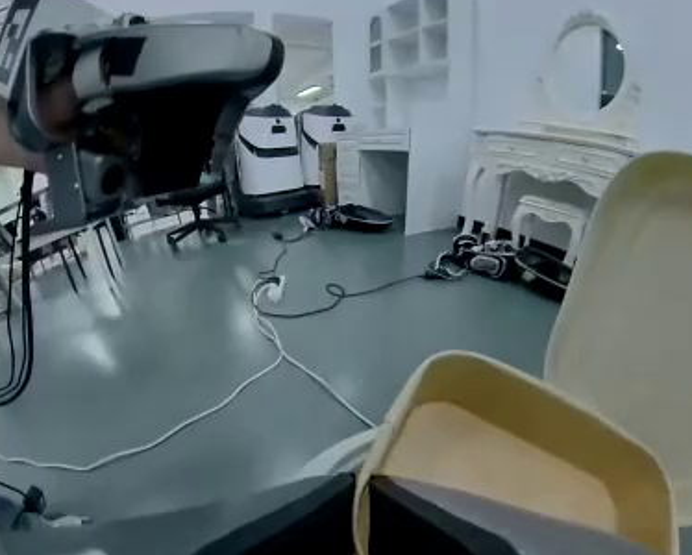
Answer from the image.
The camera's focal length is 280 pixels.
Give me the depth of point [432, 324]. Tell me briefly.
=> In camera coordinates, point [432, 324] has a depth of 1019 mm.
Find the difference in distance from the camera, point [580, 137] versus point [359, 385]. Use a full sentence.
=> The depth of point [580, 137] minus the depth of point [359, 385] comes out to 256 mm.
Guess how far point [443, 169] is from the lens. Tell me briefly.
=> In camera coordinates, point [443, 169] has a depth of 1996 mm.
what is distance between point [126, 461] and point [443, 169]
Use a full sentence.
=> A straight line from point [126, 461] to point [443, 169] would be 2324 mm long.
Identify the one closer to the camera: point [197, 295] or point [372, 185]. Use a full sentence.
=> Of point [197, 295] and point [372, 185], nearest the camera position is point [197, 295].
